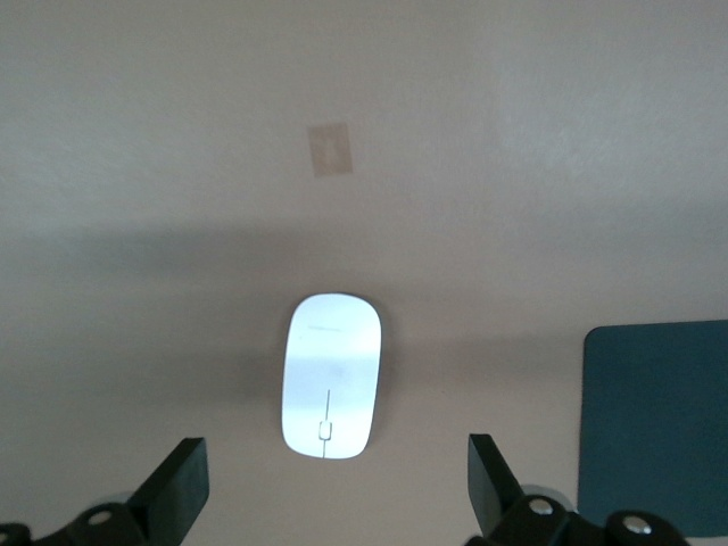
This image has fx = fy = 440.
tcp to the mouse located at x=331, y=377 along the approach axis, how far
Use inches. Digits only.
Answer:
4.7
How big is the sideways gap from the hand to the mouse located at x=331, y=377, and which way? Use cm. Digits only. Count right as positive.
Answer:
-1.3
